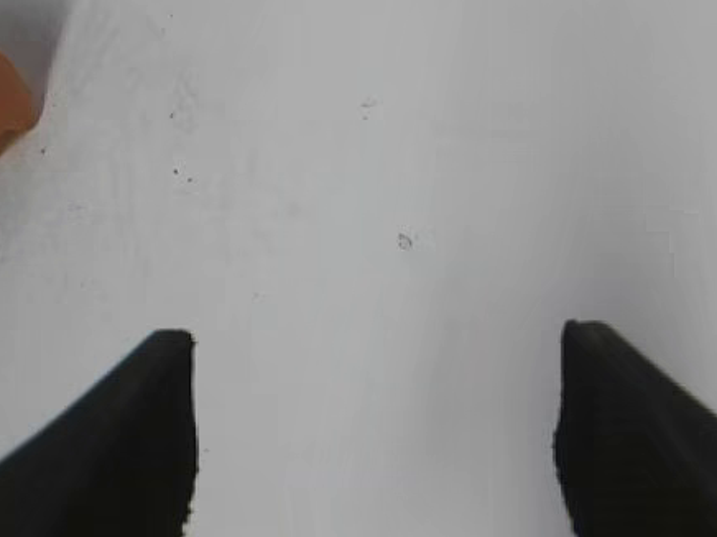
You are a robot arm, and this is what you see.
(1) Measure the spot at (375,143) to the spot at (152,94), straight line.
1: 13.4cm
2: 20.5cm
Solution: 1
(2) Could you estimate how far the spot at (206,112) is from the camera?
1: 25.7cm
2: 45.3cm
3: 8.3cm
4: 14.6cm
Solution: 2
(3) Is the spot at (152,94) less than 100cm away from where the picture was taken?
1: Yes
2: No
Solution: 1
(4) Need depth of the spot at (494,89) from the camera.
1: 67.4cm
2: 43.5cm
Solution: 2
(5) the depth at the spot at (415,304)?
1: 20.1cm
2: 10.1cm
3: 40.1cm
Solution: 3
